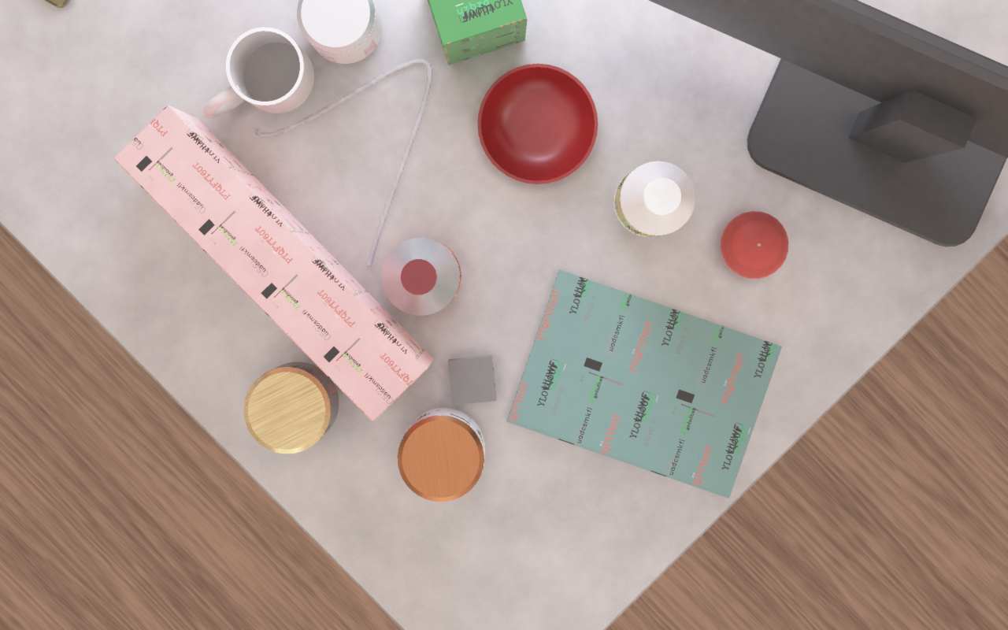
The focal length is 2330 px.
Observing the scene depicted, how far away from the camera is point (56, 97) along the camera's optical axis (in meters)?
2.085

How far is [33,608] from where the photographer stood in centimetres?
287.4

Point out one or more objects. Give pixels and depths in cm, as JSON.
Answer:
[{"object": "bowl", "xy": [537, 124], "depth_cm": 208.2}, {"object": "bottle", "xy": [421, 276], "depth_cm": 194.0}]

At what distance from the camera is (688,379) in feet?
6.810

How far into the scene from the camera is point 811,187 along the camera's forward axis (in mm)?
2078

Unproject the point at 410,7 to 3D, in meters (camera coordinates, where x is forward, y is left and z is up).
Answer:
(2.083, 0.083, 0.275)

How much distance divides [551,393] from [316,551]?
2.856 feet

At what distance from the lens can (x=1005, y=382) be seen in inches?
112.90

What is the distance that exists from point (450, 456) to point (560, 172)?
276 mm

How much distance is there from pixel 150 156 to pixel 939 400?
1.292 meters

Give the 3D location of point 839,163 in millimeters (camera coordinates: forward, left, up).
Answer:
(2077, -298, 135)

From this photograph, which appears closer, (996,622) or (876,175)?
(876,175)

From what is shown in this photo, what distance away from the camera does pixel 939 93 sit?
1775mm

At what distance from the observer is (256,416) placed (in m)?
1.981

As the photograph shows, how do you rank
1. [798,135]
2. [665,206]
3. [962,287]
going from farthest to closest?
[962,287], [798,135], [665,206]

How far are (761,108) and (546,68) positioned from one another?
0.639ft

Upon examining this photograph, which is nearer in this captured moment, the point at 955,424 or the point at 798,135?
the point at 798,135

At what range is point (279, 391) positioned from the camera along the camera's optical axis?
1981 mm
